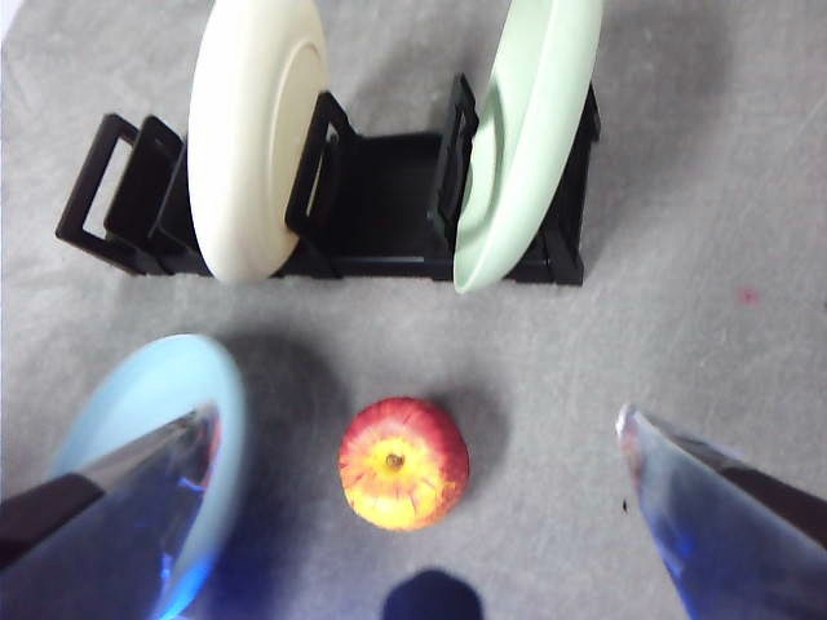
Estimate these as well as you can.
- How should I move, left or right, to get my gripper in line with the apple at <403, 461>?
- Left.
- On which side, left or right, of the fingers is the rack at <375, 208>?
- Left.
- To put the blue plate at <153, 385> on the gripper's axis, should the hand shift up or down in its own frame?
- Down.
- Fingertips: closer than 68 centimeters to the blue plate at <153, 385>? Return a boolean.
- True
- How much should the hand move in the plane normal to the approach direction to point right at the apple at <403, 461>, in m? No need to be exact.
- Left: 0.01 meters, then down: 0.11 meters.
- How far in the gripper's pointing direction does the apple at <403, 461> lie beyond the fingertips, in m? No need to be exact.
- 0.14 meters.
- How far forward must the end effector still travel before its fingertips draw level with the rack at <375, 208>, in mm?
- 324 millimeters.
